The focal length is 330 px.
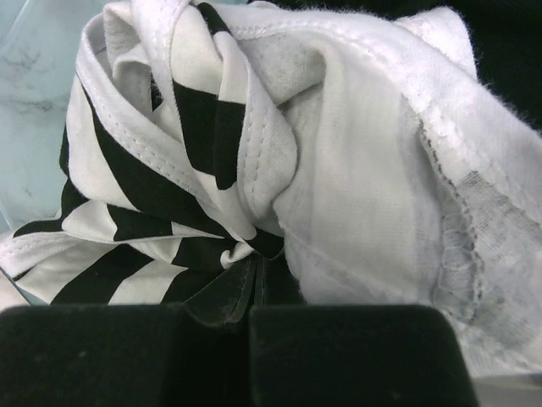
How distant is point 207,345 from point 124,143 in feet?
0.266

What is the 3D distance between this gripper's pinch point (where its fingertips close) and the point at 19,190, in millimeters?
183

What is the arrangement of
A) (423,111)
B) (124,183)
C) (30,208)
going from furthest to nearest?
(30,208), (124,183), (423,111)

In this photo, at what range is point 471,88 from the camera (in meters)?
0.077

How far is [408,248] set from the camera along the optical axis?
0.258 feet

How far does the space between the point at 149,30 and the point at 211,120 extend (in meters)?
0.030

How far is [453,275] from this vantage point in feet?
0.253

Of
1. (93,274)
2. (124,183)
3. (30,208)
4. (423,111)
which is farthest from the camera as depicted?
(30,208)

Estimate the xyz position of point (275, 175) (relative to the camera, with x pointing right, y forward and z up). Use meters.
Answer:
(0.001, 0.094, 0.008)

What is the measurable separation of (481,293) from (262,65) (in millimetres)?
79

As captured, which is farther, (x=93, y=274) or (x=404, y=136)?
(x=93, y=274)

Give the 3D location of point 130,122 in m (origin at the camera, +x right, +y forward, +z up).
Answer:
(-0.044, 0.103, 0.026)

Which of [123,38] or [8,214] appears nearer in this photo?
[123,38]

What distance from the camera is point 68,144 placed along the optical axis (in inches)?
4.73

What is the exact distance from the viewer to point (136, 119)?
0.102 meters

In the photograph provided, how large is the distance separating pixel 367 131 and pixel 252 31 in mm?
45

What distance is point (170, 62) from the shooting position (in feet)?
0.292

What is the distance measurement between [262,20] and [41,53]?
18.4 centimetres

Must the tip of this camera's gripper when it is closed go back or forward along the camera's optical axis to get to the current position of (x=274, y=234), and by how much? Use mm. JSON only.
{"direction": "back", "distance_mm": 36}

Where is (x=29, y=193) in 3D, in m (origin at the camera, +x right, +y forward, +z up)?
(-0.164, 0.221, 0.008)

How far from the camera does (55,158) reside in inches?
8.41

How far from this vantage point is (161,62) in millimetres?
90

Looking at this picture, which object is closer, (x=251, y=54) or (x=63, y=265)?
(x=251, y=54)

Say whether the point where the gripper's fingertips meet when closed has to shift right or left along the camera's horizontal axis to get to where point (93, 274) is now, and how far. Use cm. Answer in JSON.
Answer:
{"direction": "left", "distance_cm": 6.7}

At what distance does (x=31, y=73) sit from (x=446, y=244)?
250mm

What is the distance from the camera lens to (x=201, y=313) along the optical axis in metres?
0.073

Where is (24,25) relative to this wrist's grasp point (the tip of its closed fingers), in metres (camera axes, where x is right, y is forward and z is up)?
(-0.148, 0.054, 0.130)
